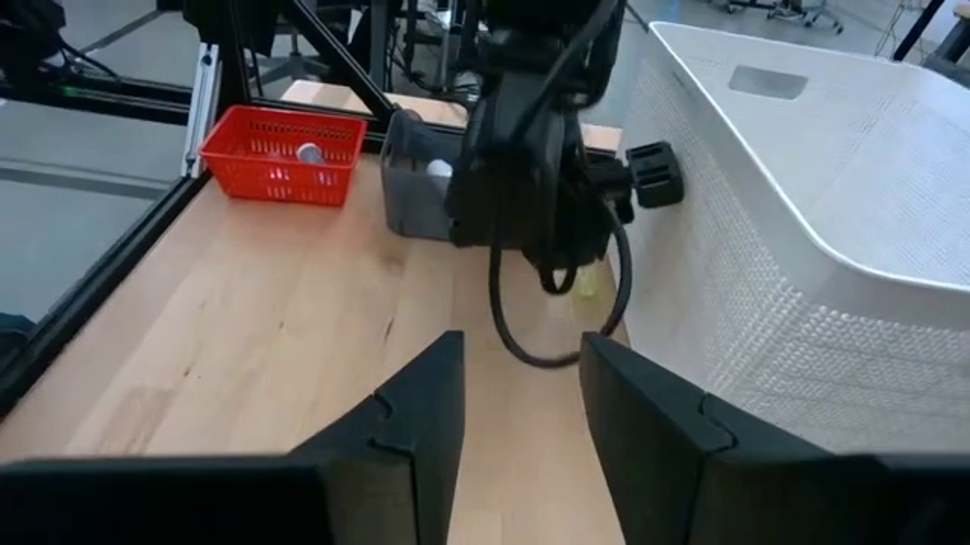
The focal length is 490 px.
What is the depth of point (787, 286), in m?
0.228
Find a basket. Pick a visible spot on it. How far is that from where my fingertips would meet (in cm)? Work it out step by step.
Where the fingertips would meet: pixel (531, 355), depth ≈ 10.9 cm
Basket: pixel (258, 137), depth ≈ 55.1 cm
Ahead = object depth − fingertip depth = 55.1 − 10.9 = 44.2 cm
Right of the fingertips ≈ -26.3 cm
Down from the fingertips ≈ -17.0 cm
Straight-line distance = √(ahead² + right² + down²) = √(44.2² + (-26.3)² + (-17.0)²) = 54.2 cm
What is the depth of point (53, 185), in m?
1.816
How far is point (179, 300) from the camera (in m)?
0.402
